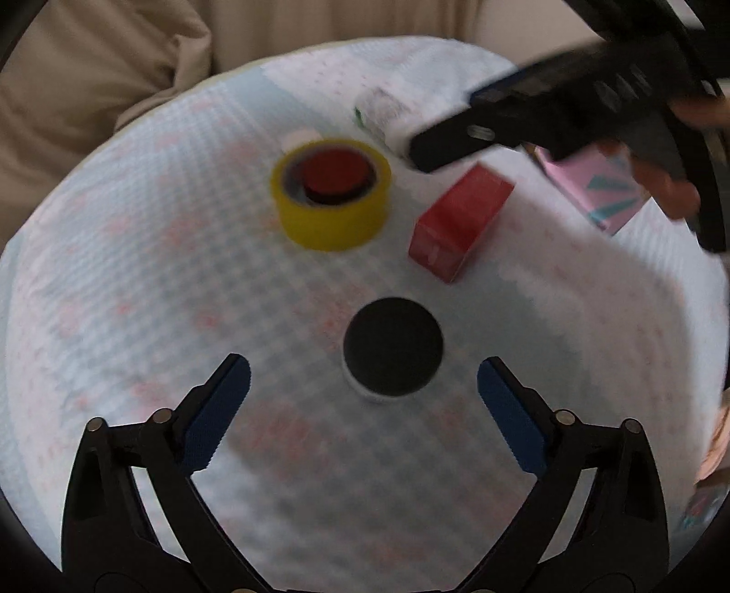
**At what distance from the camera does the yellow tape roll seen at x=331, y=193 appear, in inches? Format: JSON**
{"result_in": 7.8}

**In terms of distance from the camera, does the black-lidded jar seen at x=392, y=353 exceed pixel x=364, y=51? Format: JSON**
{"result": false}

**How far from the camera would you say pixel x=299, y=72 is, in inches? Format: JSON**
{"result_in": 14.8}

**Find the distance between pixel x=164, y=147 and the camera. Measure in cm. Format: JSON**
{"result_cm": 28.2}

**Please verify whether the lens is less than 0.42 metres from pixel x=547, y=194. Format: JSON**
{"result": true}

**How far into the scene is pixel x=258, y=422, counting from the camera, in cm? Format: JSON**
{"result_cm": 15.0}

